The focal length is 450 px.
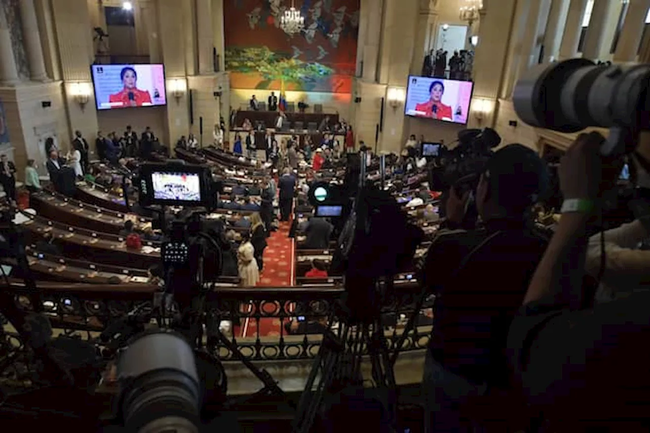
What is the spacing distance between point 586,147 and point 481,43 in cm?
1552

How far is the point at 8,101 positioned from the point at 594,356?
14200 mm

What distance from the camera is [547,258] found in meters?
1.04

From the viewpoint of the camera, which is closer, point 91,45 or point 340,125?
point 91,45

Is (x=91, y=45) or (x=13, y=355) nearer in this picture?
(x=13, y=355)

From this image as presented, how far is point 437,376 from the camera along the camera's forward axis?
192 cm

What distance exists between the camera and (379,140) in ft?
61.4

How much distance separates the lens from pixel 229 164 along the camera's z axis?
16203mm

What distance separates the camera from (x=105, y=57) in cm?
1698

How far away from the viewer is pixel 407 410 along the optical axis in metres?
2.92

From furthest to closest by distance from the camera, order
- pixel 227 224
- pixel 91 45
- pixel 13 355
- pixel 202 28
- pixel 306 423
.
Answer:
pixel 202 28 > pixel 91 45 > pixel 227 224 > pixel 13 355 > pixel 306 423

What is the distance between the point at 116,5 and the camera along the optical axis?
18.6 metres

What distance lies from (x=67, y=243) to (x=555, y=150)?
11034 millimetres

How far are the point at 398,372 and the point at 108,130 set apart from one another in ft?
52.5

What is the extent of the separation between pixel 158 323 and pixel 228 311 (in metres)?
0.71

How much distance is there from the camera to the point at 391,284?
2.26 m

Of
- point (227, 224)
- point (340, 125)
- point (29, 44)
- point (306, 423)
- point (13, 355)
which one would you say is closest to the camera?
point (306, 423)

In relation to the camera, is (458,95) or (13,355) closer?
(13,355)

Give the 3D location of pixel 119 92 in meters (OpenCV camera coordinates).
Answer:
(-6.91, -4.19, 15.23)

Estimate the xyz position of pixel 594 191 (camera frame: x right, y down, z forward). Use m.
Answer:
(0.61, -0.06, 1.02)

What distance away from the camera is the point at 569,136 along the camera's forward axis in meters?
9.72

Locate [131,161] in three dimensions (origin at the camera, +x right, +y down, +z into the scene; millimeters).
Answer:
(-5921, -1692, 13836)

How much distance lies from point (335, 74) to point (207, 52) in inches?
308
